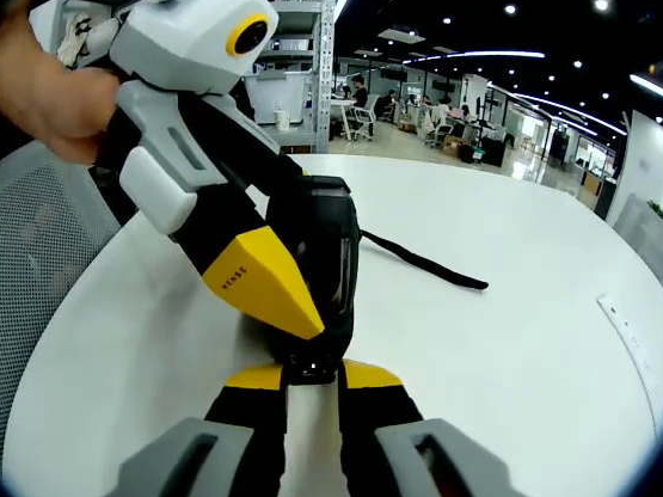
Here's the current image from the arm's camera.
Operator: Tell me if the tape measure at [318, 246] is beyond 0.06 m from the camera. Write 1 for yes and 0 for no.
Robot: 1
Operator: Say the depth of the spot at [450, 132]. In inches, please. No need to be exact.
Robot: About 164 in.
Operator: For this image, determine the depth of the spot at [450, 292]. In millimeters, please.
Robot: About 185 mm.
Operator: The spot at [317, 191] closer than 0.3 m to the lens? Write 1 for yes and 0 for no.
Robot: 1
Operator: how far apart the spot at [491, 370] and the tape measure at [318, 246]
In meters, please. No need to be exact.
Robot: About 0.14 m.
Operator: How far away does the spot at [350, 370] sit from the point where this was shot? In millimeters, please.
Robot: About 93 mm.
